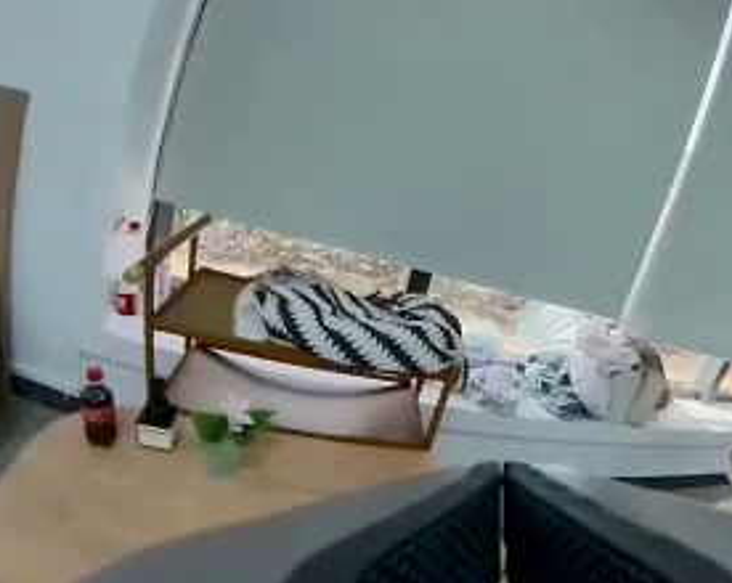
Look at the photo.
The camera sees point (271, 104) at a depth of 1190 mm.
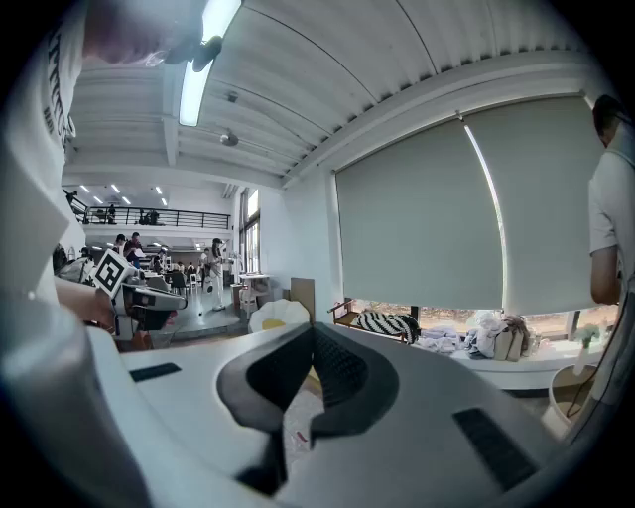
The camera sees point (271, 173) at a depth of 2672 mm.
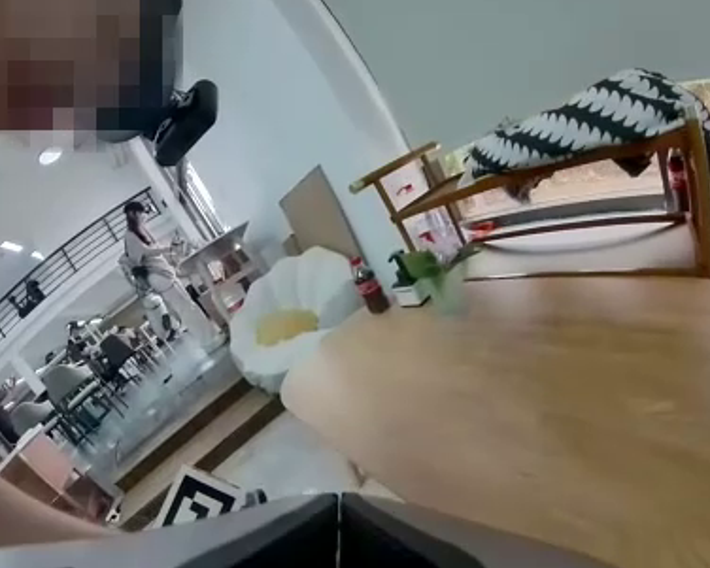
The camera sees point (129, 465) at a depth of 1247 mm.
